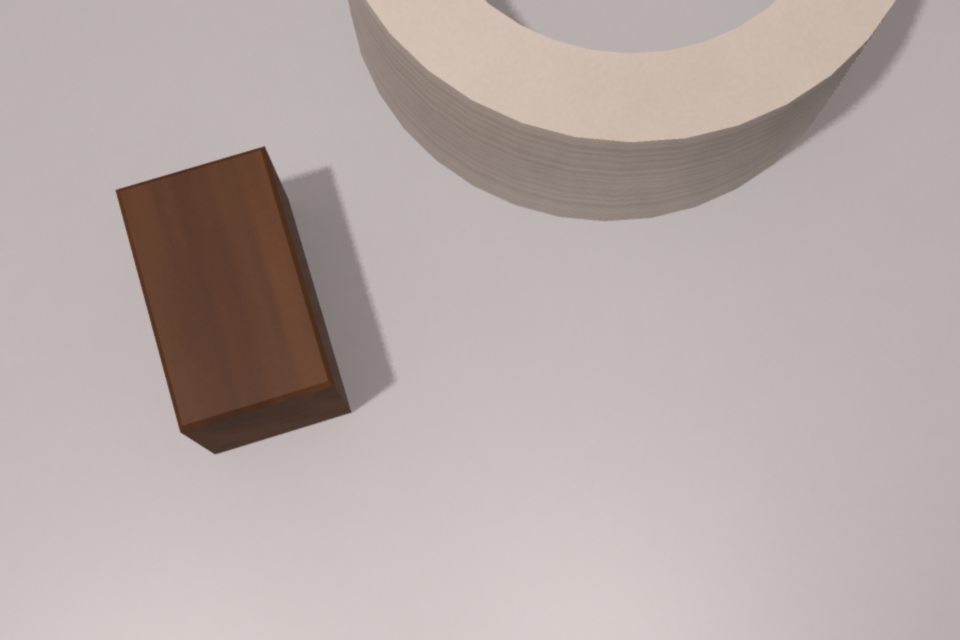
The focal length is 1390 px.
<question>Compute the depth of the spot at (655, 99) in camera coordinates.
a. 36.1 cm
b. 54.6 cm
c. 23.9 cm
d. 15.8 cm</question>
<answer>c</answer>
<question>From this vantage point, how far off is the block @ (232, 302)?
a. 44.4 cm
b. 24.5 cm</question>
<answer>b</answer>
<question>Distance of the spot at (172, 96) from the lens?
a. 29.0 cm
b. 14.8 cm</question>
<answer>a</answer>
